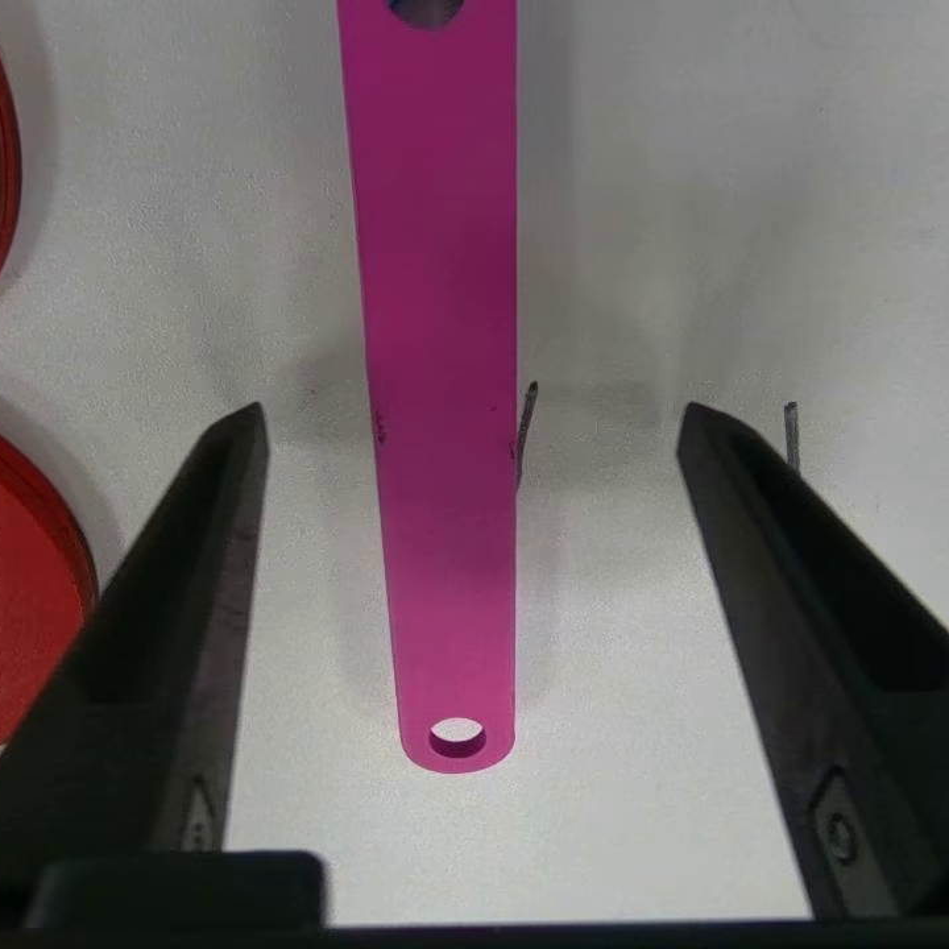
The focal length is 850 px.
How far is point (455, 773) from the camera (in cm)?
15.0
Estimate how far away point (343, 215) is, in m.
0.11
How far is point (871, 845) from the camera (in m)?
0.07
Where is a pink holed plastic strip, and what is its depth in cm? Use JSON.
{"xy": [426, 77], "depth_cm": 9.6}
